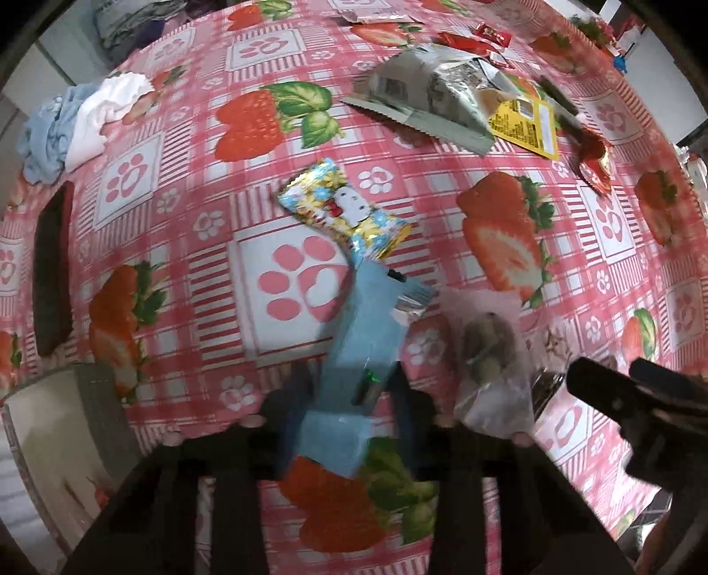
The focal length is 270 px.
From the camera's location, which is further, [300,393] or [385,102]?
[385,102]

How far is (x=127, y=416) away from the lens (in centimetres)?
12.0

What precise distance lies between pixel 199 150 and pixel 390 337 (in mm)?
169

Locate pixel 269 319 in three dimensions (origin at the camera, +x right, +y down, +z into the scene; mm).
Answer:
(-38, 9, 129)

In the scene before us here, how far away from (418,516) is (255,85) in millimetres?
312

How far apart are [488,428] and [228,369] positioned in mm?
130

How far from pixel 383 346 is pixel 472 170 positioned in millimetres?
120

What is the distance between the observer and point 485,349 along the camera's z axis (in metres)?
0.11

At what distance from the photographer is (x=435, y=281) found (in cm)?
13.2

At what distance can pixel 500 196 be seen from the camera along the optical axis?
0.457ft

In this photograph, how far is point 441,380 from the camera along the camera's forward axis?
12.5 centimetres

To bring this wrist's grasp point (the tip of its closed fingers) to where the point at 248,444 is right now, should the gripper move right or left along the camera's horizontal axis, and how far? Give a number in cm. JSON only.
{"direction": "left", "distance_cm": 2.9}

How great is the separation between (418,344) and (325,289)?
2.06 inches

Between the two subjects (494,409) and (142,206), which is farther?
(142,206)

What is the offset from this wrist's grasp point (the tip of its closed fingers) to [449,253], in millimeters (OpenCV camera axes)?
(53, -60, 3)

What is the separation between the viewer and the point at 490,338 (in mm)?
109

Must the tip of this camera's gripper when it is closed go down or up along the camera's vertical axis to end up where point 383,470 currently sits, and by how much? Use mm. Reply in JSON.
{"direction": "down", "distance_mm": 51}

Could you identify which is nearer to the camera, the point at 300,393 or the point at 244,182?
the point at 300,393

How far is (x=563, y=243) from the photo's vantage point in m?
0.14

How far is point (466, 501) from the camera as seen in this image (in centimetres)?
4.6

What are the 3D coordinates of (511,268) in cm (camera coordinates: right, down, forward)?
(9.3, -1.9, 13.3)

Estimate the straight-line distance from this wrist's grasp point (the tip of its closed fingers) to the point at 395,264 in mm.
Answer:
58

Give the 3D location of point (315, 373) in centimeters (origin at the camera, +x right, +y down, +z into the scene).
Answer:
(-1.5, 3.4, 12.5)

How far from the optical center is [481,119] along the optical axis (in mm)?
106

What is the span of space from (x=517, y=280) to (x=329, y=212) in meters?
0.11
